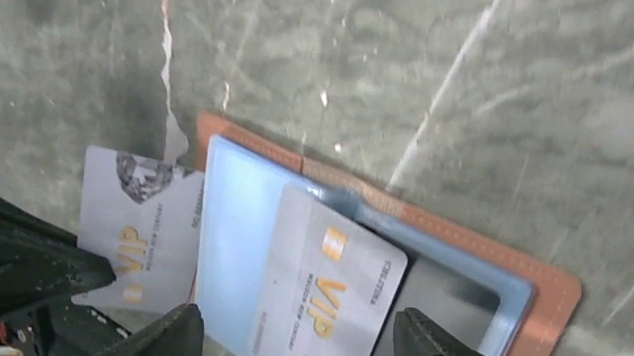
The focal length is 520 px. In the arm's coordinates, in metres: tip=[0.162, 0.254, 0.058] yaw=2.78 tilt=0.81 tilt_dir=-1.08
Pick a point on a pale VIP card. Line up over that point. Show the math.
Pale VIP card: pixel (332, 277)
Spot straight below the gripper: (373, 272)
Offset right in the image ≈ -0.017 m
Offset up in the image ≈ -0.006 m
Image right, in the arm's axes = (cos(yaw), sin(yaw)) = (cos(2.78), sin(2.78)) = (-0.935, 0.354)
Image up, in the arm's axes = (-sin(yaw), cos(yaw)) = (-0.354, -0.935)
Move = offset right · image right + offset up · image up = -0.017 · (-0.935, 0.354) + (-0.006) · (-0.354, -0.935) = (0.018, 0.000) m
New position = tip + move = (0.162, 0.254) + (0.018, 0.000) = (0.180, 0.254) m
Length of the move = √(0.018² + 0.000²) = 0.018 m
Lined up to begin with (within 0.02 m)? 0.018 < 0.02, so yes
